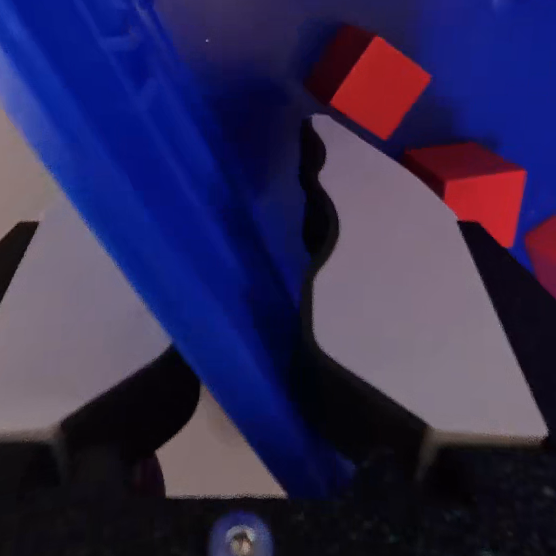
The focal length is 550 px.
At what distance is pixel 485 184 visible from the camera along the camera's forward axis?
0.152 m

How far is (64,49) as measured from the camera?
0.054 metres

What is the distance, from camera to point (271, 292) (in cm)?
10.1

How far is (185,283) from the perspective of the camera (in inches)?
2.66

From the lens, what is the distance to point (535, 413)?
0.071 m

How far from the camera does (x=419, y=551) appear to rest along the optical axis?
5.5 cm

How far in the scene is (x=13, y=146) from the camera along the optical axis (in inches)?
5.33

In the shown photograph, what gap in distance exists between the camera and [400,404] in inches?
2.74

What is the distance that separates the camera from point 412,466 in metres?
0.070
